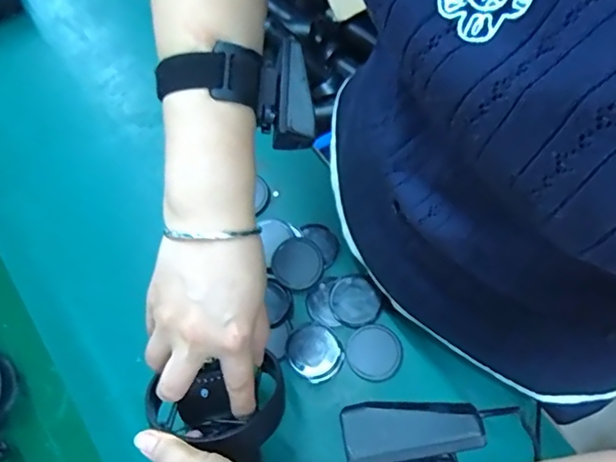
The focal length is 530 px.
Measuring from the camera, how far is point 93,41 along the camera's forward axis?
67.9 centimetres

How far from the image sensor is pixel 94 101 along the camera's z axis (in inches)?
25.24

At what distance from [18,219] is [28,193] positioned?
3.2 centimetres

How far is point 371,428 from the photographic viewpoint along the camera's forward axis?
0.273 m

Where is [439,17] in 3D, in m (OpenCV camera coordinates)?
(0.048, -0.078, 0.192)

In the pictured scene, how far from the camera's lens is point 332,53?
116.1 cm

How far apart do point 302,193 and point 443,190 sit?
0.279 meters

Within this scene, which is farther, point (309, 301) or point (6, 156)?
point (6, 156)

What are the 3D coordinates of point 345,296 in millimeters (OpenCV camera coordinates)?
(37, 64, 517)

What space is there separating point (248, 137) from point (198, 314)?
4.39 inches

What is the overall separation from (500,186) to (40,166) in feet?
1.901

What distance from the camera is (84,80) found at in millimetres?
652

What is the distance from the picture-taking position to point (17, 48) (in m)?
0.697

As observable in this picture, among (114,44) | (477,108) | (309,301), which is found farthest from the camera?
(114,44)

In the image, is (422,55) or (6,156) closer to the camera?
(422,55)

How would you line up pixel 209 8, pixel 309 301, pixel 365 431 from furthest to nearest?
pixel 309 301 → pixel 209 8 → pixel 365 431

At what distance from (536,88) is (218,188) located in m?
0.201

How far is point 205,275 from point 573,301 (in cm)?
20.7

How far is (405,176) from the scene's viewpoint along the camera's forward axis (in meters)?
0.295

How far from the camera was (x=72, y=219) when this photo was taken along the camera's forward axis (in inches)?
25.01

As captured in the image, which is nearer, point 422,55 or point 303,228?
point 422,55

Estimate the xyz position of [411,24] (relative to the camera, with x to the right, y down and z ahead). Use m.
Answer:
(0.039, -0.077, 0.198)

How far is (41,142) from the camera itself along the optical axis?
625mm
